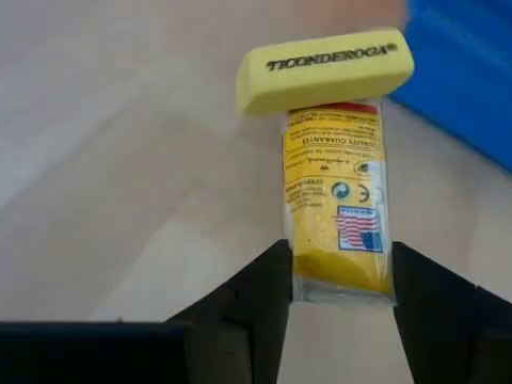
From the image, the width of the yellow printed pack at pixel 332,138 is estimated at 3 cm.
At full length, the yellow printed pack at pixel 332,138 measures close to 6 cm.
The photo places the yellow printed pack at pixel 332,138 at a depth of 12 cm.
